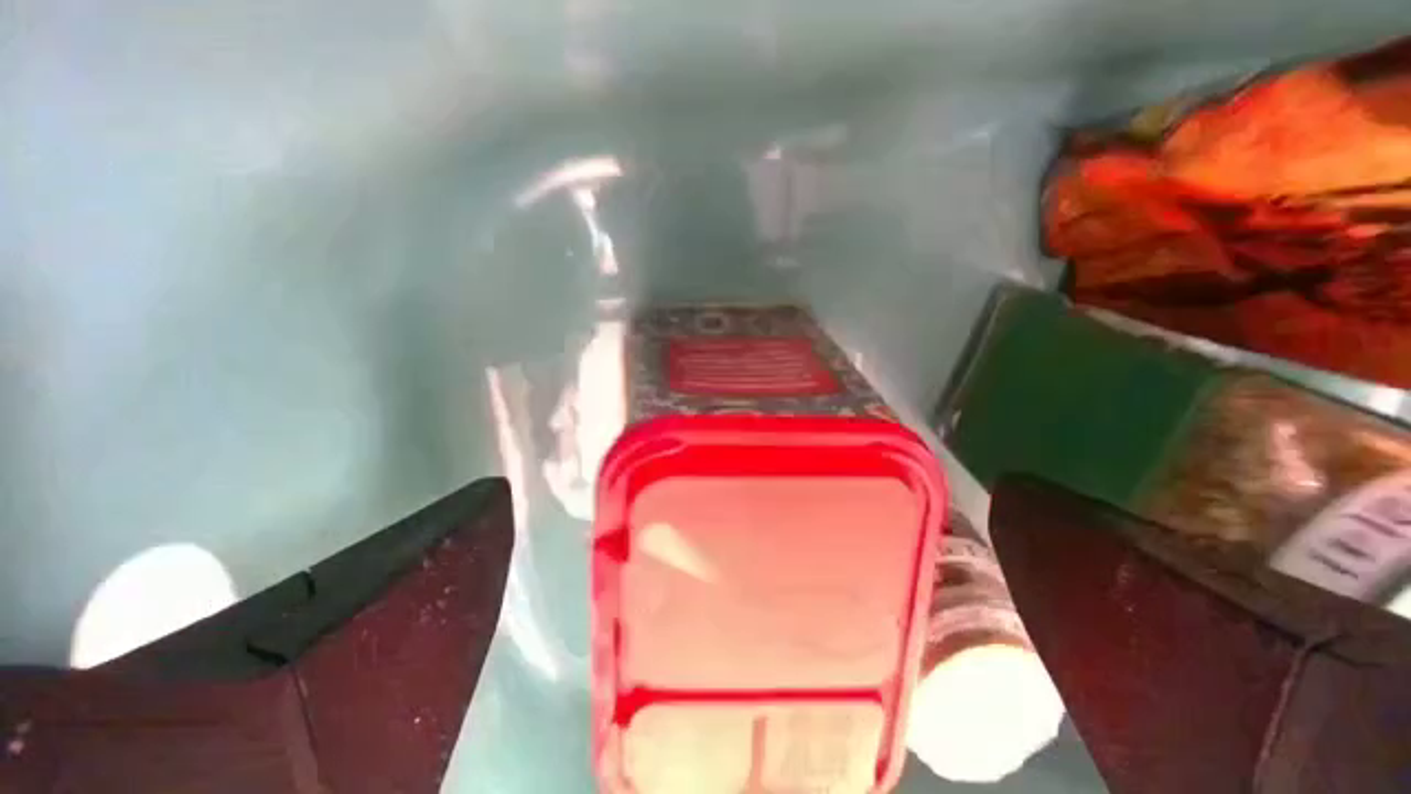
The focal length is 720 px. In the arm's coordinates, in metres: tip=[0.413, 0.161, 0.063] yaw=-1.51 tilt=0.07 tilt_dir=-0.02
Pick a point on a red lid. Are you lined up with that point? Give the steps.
Red lid: pixel (759, 585)
Going straight down, the gripper lands at: (771, 516)
Error right in the picture ≈ -0.003 m
Error up in the picture ≈ -0.003 m
Picture right, in the arm's axes = (cos(yaw), sin(yaw)) = (cos(-1.51), sin(-1.51)) = (0.061, -0.998)
Picture up, in the arm's axes = (-sin(yaw), cos(yaw)) = (0.998, 0.061)
Move = error right × picture right + error up × picture up = -0.003 × (0.061, -0.998) + (-0.003) × (0.998, 0.061) = (-0.003, 0.003) m
New position = tip + move = (0.413, 0.161) + (-0.003, 0.003) = (0.410, 0.164) m
Distance to move = √((-0.003)² + 0.003²) = 0.004 m
Lined up (within 0.02 m)? 0.004 < 0.02, so yes
